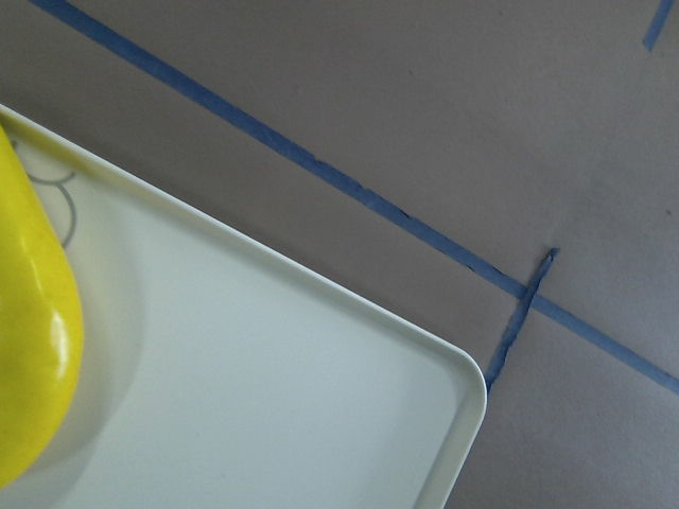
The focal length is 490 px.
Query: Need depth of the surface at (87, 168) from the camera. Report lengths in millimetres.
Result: 246 mm from the camera.
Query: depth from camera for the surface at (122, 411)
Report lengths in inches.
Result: The camera is 9.9 in from the surface at (122, 411).
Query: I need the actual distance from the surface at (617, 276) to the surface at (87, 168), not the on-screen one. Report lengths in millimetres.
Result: About 342 mm.
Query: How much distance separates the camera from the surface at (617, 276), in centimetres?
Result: Approximately 34.7 cm.
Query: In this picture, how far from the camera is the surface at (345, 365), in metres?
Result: The surface at (345, 365) sits about 0.286 m away.
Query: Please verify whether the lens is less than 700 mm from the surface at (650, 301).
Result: Yes
